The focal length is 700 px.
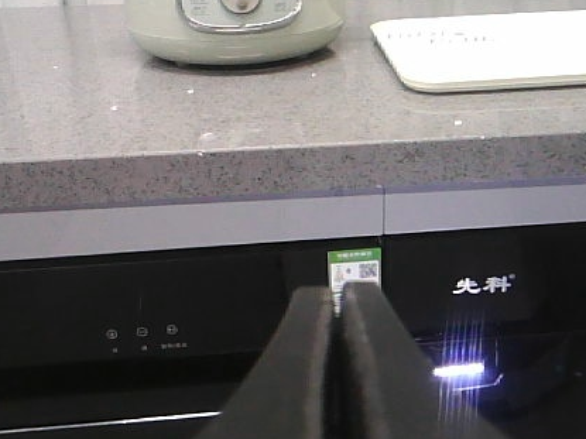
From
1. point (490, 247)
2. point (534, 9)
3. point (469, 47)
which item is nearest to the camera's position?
point (490, 247)

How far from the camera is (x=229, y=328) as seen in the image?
0.617 m

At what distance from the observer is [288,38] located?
69.7cm

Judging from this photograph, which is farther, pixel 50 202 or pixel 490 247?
pixel 490 247

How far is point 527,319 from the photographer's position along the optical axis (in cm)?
62.7

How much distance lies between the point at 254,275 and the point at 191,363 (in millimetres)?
103

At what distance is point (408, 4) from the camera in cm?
101.6

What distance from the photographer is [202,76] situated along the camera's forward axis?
704 mm

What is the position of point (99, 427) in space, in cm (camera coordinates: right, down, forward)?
(-16.2, 17.3, 62.1)

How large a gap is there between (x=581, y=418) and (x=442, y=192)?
0.948ft

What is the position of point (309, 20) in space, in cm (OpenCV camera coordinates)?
(1.7, -20.5, 70.4)

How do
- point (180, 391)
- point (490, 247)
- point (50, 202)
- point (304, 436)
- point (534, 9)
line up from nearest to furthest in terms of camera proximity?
point (304, 436) < point (50, 202) < point (490, 247) < point (180, 391) < point (534, 9)

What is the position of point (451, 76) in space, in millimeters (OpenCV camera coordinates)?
(148, -133, 639)

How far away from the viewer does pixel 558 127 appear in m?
0.539

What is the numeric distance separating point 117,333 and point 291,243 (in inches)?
6.60

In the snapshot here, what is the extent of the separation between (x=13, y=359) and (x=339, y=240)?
0.292m

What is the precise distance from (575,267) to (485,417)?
17.4 centimetres

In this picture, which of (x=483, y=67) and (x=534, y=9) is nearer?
(x=483, y=67)

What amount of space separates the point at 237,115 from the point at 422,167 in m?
0.169

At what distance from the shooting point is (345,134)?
0.547 metres

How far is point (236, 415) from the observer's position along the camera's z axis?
0.263 feet

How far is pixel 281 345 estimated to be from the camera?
0.096 m
